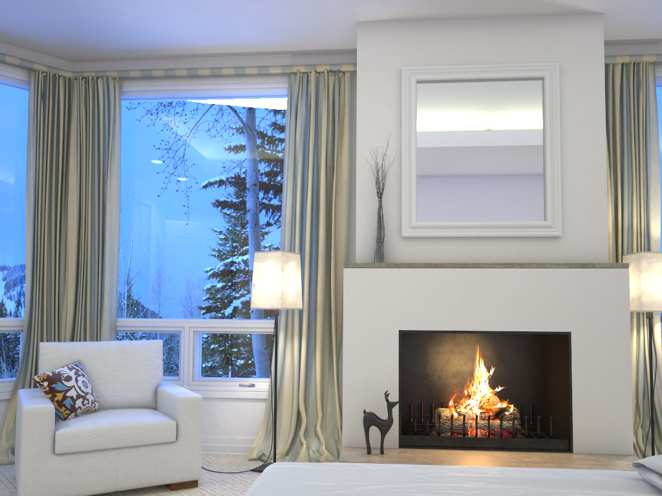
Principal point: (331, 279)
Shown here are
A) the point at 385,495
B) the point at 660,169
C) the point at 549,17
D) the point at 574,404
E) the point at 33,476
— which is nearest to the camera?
the point at 385,495

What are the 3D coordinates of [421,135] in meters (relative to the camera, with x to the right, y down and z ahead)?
(0.50, -0.79, 3.13)

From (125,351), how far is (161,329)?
0.51 meters

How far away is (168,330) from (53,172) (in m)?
1.23

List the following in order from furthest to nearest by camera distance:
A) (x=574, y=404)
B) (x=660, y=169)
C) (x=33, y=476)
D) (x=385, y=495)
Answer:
1. (x=660, y=169)
2. (x=574, y=404)
3. (x=33, y=476)
4. (x=385, y=495)

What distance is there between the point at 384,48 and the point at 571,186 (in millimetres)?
1274

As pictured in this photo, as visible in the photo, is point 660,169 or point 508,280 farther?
point 660,169

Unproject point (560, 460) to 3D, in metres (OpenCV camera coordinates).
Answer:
(1.09, 0.87, 2.73)

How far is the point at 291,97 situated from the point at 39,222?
174cm

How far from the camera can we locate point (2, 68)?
3.47 metres

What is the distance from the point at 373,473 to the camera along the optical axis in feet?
4.20

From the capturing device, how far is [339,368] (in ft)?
11.5

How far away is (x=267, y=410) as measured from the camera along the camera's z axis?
3474 mm

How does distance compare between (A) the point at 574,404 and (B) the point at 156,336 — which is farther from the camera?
(B) the point at 156,336

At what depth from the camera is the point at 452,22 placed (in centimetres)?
317

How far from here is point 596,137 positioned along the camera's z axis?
3062mm

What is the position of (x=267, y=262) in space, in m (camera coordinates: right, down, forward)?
(-0.35, -0.09, 3.14)

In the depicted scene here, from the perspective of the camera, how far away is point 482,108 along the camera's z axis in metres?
3.12

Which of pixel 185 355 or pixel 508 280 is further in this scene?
pixel 185 355

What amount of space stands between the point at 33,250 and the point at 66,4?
4.76 feet

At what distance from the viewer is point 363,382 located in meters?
2.99

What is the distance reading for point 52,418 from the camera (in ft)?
8.25

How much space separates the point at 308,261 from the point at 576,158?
1.59 meters
